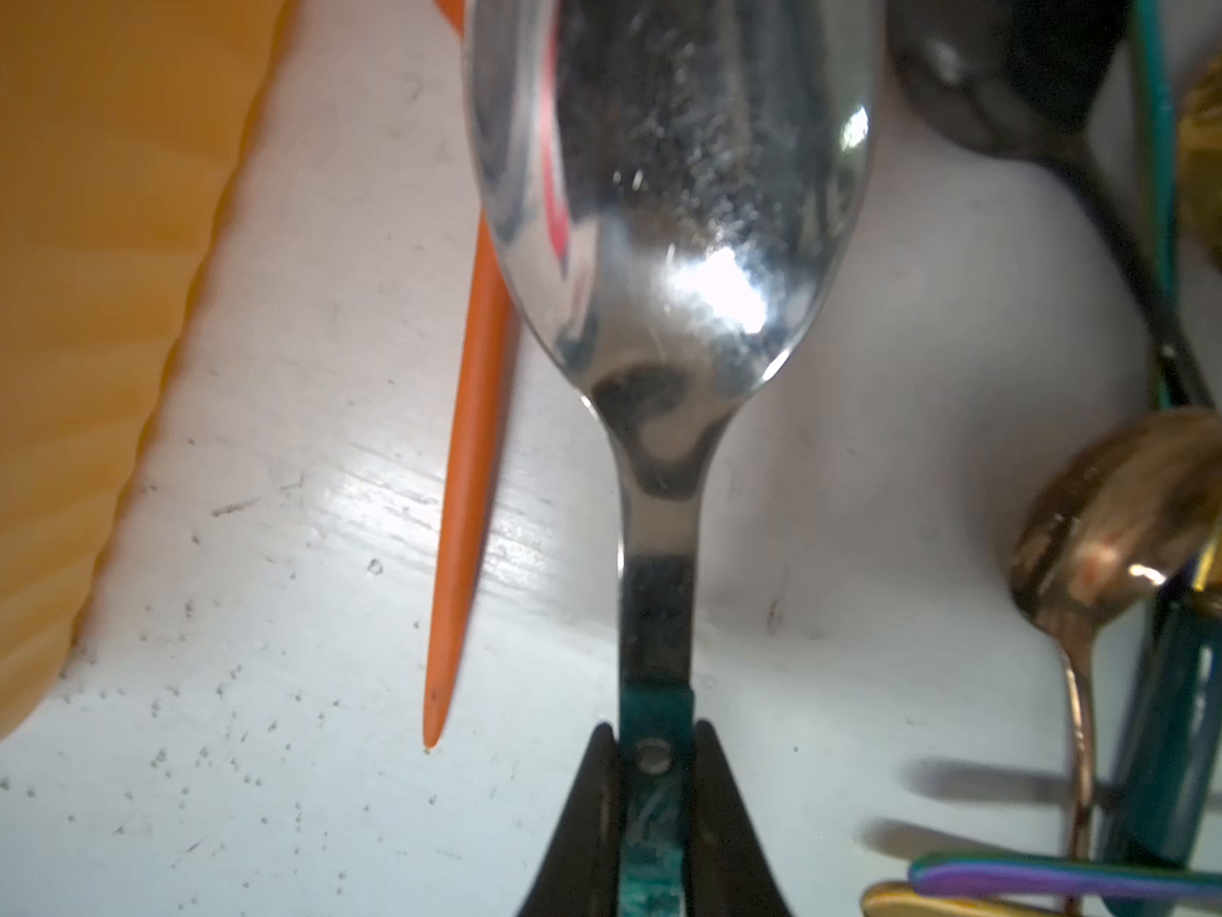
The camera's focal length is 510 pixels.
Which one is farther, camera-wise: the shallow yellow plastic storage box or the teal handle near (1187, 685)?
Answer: the teal handle
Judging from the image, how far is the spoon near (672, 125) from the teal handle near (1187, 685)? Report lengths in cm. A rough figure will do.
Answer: about 14 cm
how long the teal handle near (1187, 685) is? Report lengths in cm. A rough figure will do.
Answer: about 6 cm
